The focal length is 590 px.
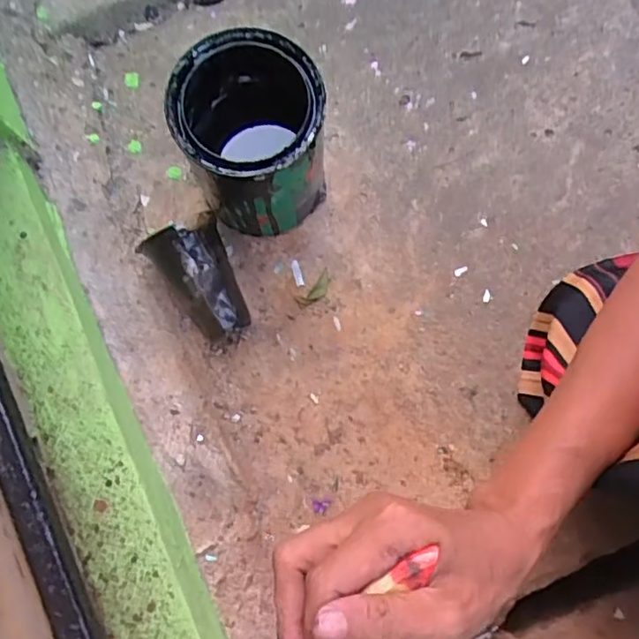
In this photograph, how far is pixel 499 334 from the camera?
486 millimetres

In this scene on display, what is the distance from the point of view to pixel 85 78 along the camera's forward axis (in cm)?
51.6

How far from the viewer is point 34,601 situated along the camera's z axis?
32.6 cm

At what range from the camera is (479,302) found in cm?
49.0

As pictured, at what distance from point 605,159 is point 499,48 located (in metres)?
0.133

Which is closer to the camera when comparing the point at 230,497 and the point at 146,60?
the point at 230,497

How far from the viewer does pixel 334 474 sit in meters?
0.472

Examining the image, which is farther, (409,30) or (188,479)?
(409,30)

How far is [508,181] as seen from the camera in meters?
0.503

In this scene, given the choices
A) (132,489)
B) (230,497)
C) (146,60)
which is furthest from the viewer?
(146,60)

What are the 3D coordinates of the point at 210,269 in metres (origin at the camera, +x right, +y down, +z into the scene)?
(-0.082, -0.037, 0.447)

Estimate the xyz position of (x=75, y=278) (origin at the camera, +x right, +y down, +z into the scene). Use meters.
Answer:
(-0.193, -0.032, 0.470)

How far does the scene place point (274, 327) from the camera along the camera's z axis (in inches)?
19.19

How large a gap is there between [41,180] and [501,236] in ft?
1.261

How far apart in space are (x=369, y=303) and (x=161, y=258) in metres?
0.168

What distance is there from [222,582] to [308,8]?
48.0cm

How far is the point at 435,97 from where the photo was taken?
0.512 m

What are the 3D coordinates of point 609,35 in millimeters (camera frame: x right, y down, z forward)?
(255, -250, 524)

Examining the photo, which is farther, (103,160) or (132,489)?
(103,160)

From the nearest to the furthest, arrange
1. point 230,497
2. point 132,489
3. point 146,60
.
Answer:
point 132,489, point 230,497, point 146,60

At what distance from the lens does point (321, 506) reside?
46.7 centimetres

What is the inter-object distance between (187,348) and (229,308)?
59 millimetres

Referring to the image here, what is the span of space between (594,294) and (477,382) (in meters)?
0.113
